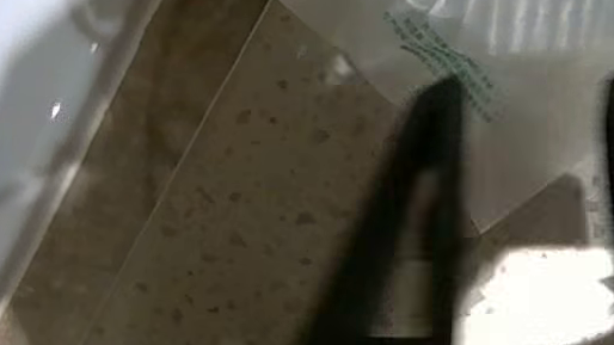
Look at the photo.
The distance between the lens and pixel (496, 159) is 16.4 cm.
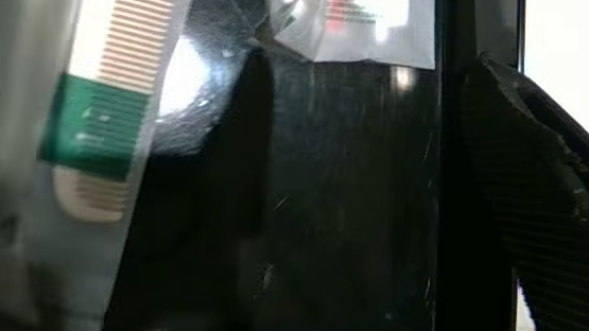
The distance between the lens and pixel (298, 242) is 23.7 cm.
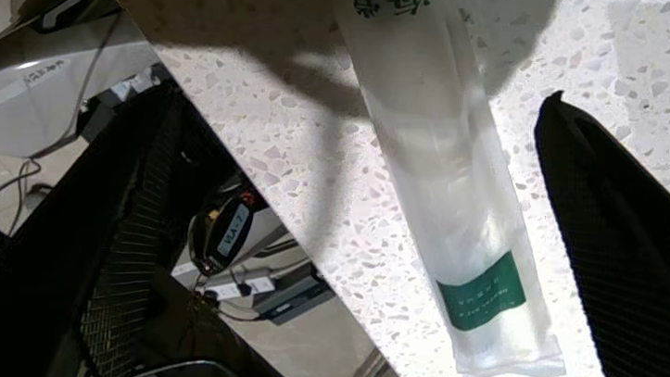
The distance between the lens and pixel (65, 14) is 85.9 cm.
